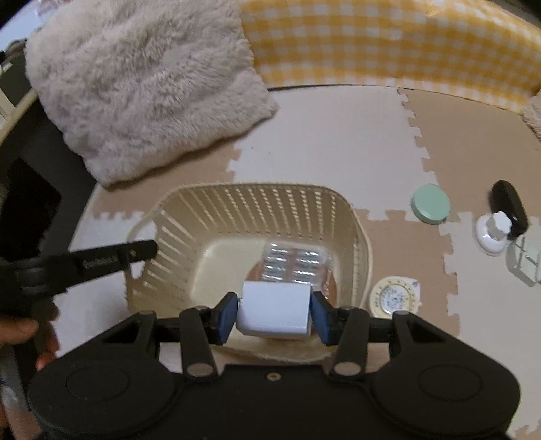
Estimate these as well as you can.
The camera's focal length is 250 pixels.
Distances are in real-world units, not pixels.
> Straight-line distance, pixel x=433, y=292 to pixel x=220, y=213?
~243 millimeters
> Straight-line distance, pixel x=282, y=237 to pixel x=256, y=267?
~44 millimeters
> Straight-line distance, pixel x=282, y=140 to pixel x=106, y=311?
~370 millimeters
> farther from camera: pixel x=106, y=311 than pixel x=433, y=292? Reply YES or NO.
YES
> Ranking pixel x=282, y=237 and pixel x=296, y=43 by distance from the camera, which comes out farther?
Pixel x=296, y=43 is the farther one.
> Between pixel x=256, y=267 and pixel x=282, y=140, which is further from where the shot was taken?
Pixel x=282, y=140 lies farther out.
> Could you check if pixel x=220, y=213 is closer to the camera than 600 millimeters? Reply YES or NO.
YES
